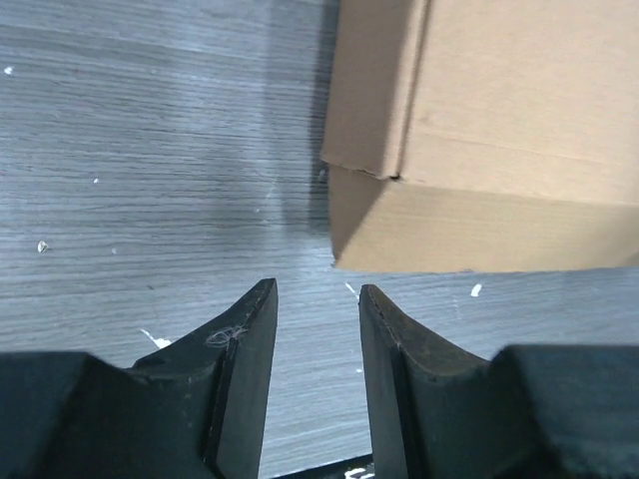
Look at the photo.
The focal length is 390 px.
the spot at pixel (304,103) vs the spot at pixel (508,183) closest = spot at pixel (508,183)
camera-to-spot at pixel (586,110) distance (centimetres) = 15.8
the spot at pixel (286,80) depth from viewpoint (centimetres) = 17.2
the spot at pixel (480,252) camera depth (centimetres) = 18.7
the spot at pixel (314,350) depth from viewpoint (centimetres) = 22.0
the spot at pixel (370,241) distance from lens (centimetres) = 16.3
